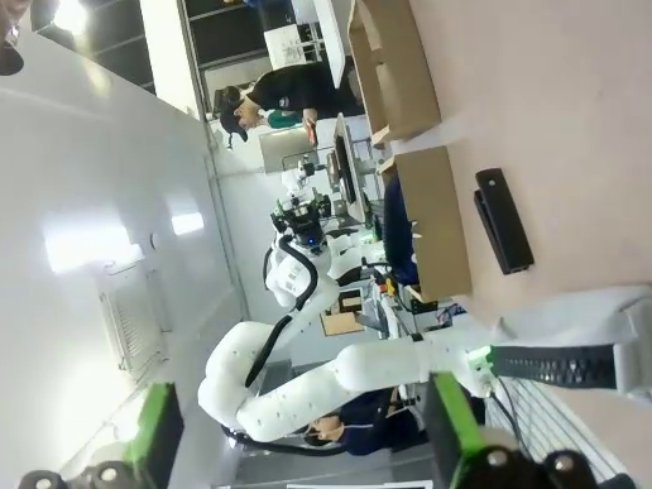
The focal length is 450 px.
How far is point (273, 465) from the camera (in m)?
4.03
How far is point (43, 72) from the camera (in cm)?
257.6
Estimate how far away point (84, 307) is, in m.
2.58
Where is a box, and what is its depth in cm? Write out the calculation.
Pixel: (426, 178)
Edge pixels: (411, 153), (441, 299)
Span in pixels = √((441 - 411)² + (299 - 153)²) = 149 px
Real span ≈ 23.5 cm
Depth = focal length × real span / span in pixels = 450 × 23.5 / 149 = 71.0 cm
